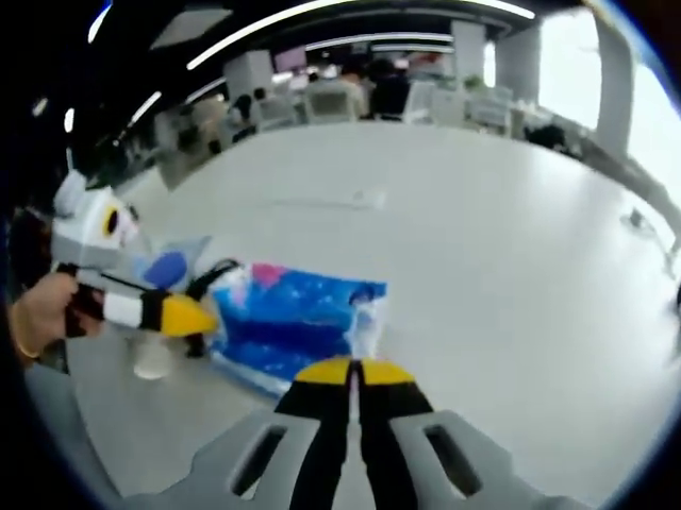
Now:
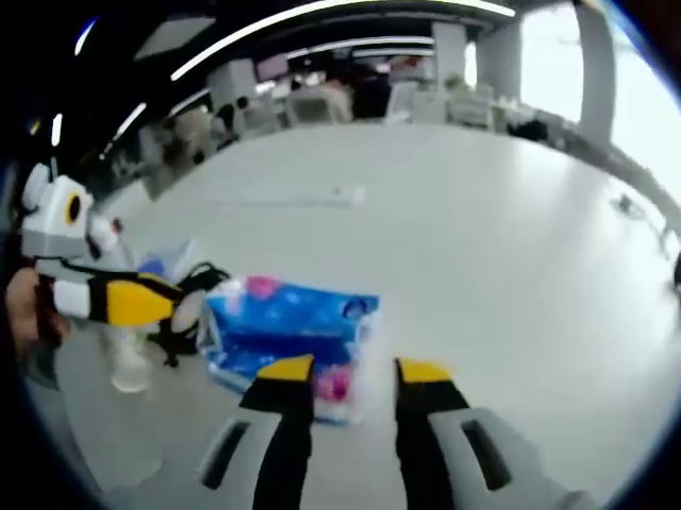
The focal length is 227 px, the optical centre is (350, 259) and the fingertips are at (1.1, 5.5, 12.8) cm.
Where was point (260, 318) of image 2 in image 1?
[264, 307]
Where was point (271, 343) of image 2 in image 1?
[274, 336]
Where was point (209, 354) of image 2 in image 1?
[214, 343]
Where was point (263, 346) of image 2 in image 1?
[266, 339]
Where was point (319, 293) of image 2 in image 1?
[326, 280]
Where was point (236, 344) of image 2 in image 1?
[242, 336]
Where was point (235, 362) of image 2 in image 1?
[240, 352]
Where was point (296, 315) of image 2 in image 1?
[301, 303]
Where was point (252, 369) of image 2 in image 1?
[254, 359]
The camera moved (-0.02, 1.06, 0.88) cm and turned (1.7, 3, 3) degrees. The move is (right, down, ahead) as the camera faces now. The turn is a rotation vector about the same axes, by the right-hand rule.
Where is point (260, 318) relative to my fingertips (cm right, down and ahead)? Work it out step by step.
In image 1: (264, 307)
Lens distortion: small
With the camera's turn undone = (264, 307) rotated by (-1.7, -3, -3) degrees = (252, 320)
Disparity in x = 252 - 260 = -8 px, too small to triangulate
Depth ≈ 17.4 cm
Right of the camera ≈ -7.5 cm
Down from the camera ≈ 4.9 cm
Offset = (right, down, depth) - fingertips = (-7.5, 4.9, 17.4) - (1.1, 5.5, 12.8) = (-8.6, -0.6, 4.6) cm
Between the fingers? no
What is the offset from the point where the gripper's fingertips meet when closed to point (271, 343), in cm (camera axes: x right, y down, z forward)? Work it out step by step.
In image 1: (274, 336)
Lens distortion: small
With the camera's turn undone = (274, 336) rotated by (-1.7, -3, -3) degrees = (264, 349)
Disparity in x = 264 - 271 = -7 px, too small to triangulate
Depth ≈ 15.4 cm
Right of the camera ≈ -5.9 cm
Down from the camera ≈ 6.3 cm
Offset = (right, down, depth) - fingertips = (-5.9, 6.3, 15.4) - (1.1, 5.5, 12.8) = (-7.0, 0.8, 2.6) cm
Between the fingers? no
